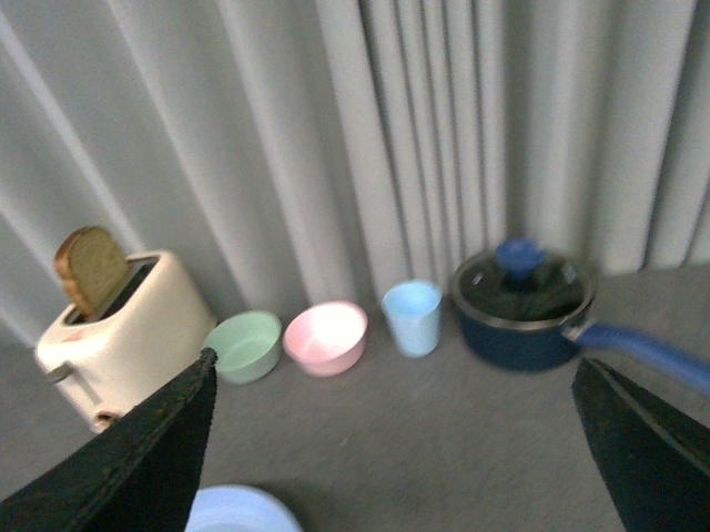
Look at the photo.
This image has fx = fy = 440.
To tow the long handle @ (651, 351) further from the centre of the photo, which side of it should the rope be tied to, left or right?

right

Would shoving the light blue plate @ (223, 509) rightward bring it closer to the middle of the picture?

yes

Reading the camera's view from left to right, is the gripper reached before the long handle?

yes

